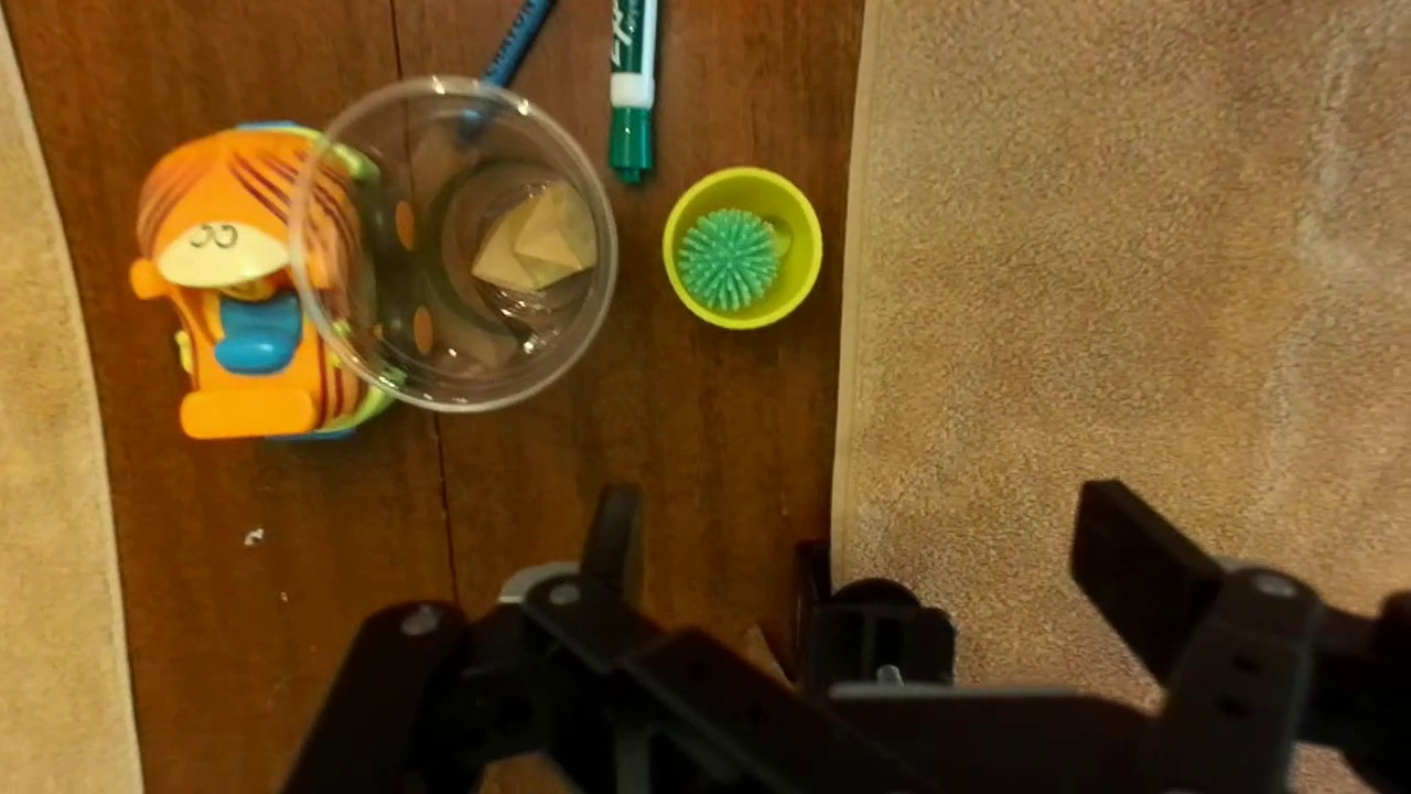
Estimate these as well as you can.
Question: In physical terms, which is narrower: the spiky green ball or the yellow cup? Answer in JSON.
Answer: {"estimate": "spiky green ball"}

Question: what move in the camera's directions, left/right, up/down and forward/back, gets the yellow cup near (756,191) to where the spiky green ball near (728,263) is? Use mm. Count right and down and forward as positive. Answer in JSON.
Answer: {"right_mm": -11, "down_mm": 26, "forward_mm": 1}

Question: Which way must the brown towel near (1129,279) move to reach the spiky green ball, left or right? Answer in JSON.
Answer: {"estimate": "left"}

